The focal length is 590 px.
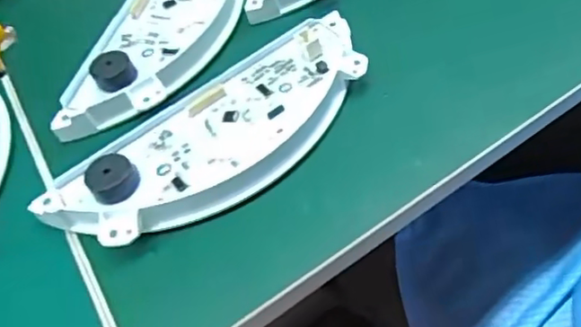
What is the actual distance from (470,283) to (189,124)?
253mm

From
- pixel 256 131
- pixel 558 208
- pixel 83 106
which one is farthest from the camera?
pixel 558 208

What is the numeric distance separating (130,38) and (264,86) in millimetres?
95

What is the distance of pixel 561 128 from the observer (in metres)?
0.472

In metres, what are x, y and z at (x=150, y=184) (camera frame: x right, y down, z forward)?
(-0.063, 0.008, 0.304)

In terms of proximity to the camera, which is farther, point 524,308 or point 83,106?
point 524,308

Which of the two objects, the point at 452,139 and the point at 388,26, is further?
the point at 452,139

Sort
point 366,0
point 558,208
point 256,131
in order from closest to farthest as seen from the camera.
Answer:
point 256,131
point 366,0
point 558,208

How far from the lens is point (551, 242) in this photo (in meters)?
0.442

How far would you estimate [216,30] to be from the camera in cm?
36.2

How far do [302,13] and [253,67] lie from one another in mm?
65

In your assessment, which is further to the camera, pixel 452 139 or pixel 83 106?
pixel 452 139

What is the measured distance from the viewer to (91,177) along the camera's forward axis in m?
0.297

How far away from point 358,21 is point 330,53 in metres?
0.086

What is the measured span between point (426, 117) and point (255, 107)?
0.184 metres

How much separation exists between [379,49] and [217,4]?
4.70 inches

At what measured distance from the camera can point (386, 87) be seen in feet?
1.426

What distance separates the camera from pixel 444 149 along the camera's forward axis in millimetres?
462

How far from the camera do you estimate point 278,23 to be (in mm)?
374

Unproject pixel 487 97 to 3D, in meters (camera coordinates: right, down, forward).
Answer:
(0.160, -0.053, 0.461)

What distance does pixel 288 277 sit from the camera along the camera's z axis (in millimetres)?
408

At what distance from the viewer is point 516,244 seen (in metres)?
0.448

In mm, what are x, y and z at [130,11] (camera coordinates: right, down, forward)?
(-93, -93, 377)
